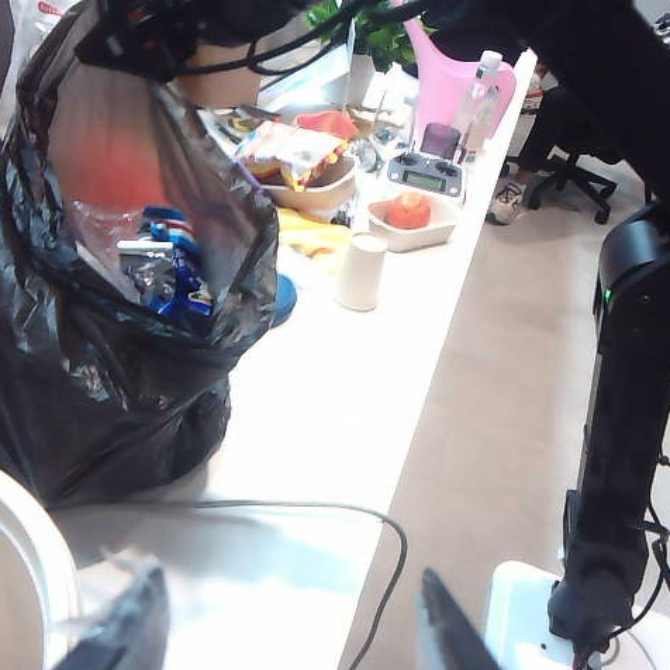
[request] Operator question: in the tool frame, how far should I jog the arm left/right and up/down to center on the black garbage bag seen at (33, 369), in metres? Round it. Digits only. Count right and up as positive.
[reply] [-0.23, -0.17]
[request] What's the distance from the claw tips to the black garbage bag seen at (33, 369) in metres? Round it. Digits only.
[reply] 0.44
